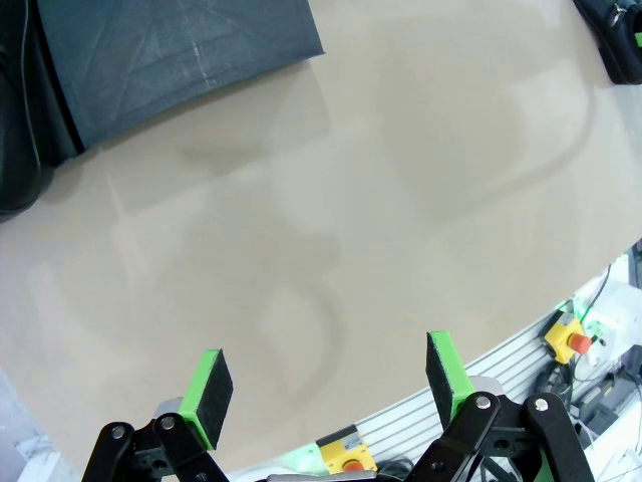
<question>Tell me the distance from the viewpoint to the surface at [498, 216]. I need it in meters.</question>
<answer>0.408 meters</answer>
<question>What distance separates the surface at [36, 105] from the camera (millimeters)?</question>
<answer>210 millimeters</answer>
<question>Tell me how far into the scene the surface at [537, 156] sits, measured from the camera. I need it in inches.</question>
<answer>16.1 inches</answer>
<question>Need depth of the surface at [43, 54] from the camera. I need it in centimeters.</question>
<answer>20.0 centimeters</answer>
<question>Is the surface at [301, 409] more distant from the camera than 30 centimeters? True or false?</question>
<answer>true</answer>
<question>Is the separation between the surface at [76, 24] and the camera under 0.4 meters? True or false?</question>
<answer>true</answer>
